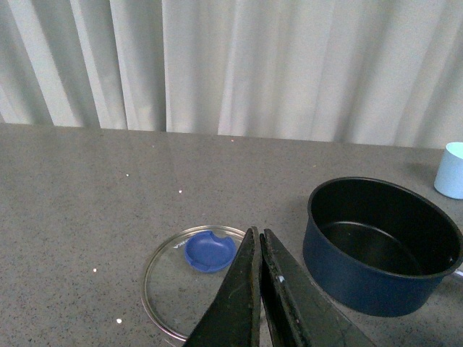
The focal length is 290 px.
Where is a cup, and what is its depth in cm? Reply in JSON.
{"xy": [449, 178], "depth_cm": 50.3}
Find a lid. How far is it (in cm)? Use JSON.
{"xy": [179, 292], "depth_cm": 34.5}
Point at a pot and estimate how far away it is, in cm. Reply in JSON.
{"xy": [381, 246], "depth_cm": 41.2}
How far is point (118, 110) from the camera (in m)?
0.702
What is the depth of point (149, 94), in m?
0.673
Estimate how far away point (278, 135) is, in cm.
71.4
